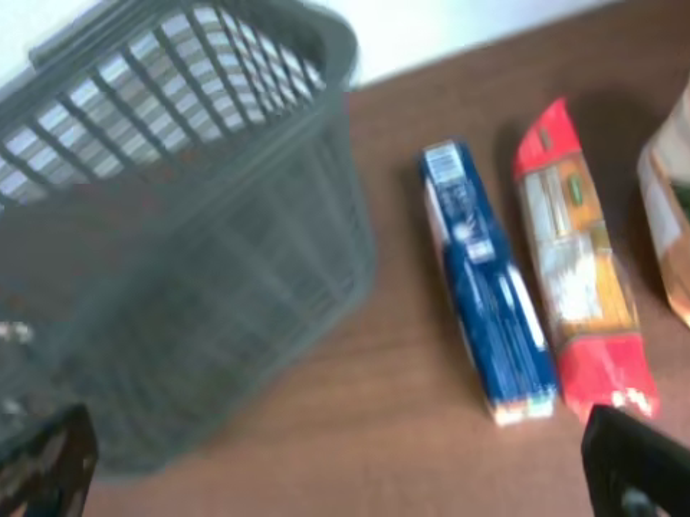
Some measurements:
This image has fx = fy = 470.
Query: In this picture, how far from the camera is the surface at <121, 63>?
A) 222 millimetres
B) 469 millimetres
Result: B
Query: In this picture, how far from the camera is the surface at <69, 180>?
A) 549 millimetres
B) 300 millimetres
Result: A
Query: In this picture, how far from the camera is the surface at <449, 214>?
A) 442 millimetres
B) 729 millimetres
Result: A
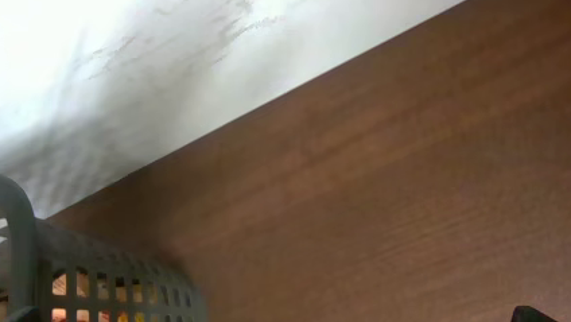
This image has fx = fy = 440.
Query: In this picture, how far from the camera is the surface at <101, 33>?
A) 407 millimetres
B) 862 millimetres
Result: A
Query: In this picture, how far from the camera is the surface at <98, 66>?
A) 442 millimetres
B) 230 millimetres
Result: A
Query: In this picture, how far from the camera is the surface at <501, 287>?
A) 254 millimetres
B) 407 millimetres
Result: B
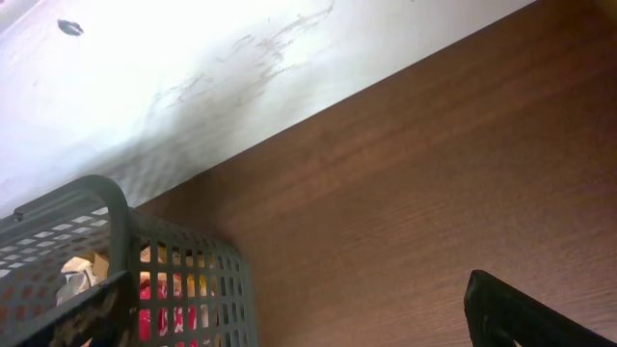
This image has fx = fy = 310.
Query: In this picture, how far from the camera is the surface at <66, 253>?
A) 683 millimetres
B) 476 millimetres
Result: B
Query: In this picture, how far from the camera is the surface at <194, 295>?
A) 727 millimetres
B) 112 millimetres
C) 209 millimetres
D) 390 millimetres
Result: D
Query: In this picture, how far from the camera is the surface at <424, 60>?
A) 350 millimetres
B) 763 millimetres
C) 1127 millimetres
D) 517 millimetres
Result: D
